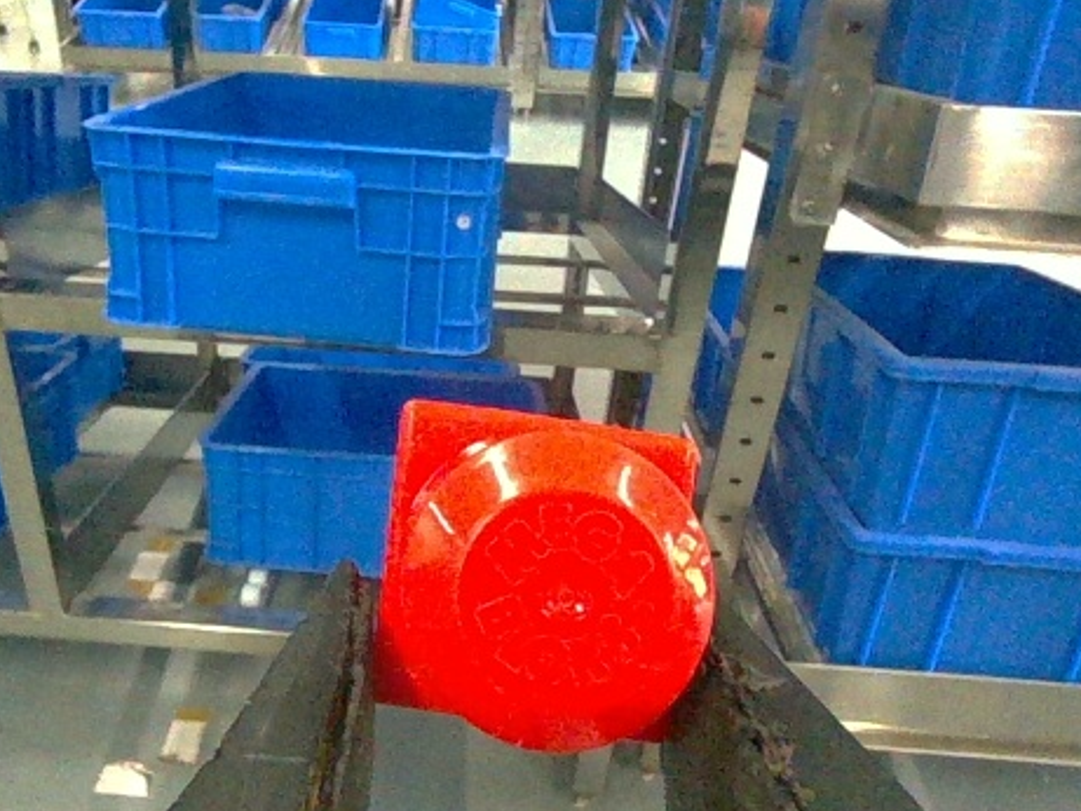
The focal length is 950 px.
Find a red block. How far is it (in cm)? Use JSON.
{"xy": [540, 577], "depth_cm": 7.8}
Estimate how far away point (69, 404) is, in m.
1.41
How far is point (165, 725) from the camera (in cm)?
129.3
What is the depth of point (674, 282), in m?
0.84
